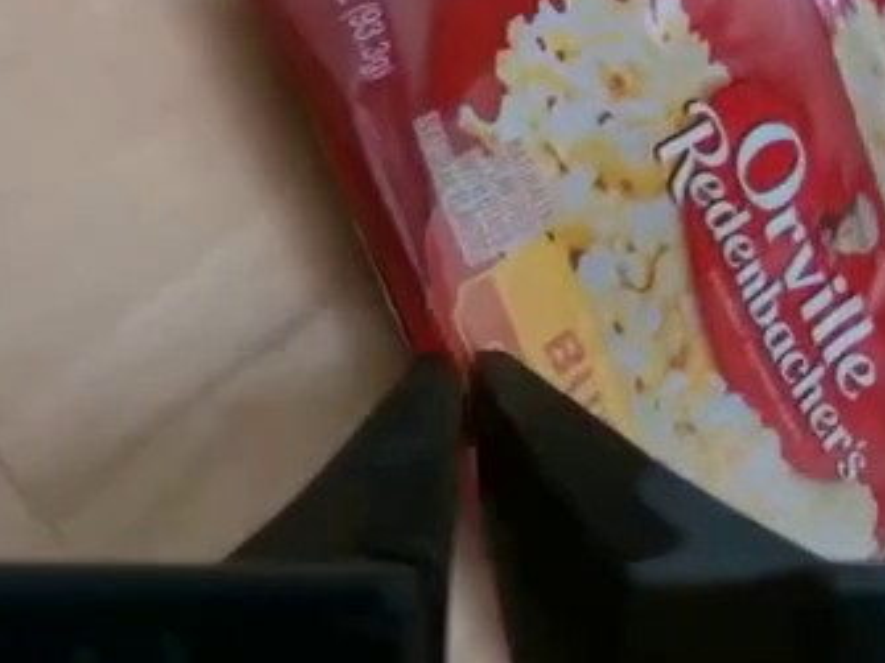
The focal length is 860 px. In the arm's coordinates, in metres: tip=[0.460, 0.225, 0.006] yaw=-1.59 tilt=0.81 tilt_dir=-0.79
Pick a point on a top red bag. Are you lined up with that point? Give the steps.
Top red bag: pixel (437, 299)
Where the gripper would land if it went straight down: (441, 384)
Gap right in the picture ~ -0.008 m
Gap up in the picture ~ 0.010 m
Picture right, in the arm's axes = (cos(yaw), sin(yaw)) = (cos(-1.59), sin(-1.59)) = (-0.019, -1.000)
Picture up, in the arm's axes = (-sin(yaw), cos(yaw)) = (1.000, -0.019)
Move = gap right * picture right + gap up * picture up = -0.008 * (-0.019, -1.000) + 0.010 * (1.000, -0.019) = (0.010, 0.008) m
Goal = tip + move = (0.460, 0.225) + (0.010, 0.008) = (0.470, 0.233) m
Length of the move = sqrt(0.010**2 + 0.008**2) = 0.013 m
Lined up (within 0.02 m)? 0.013 < 0.02, so yes
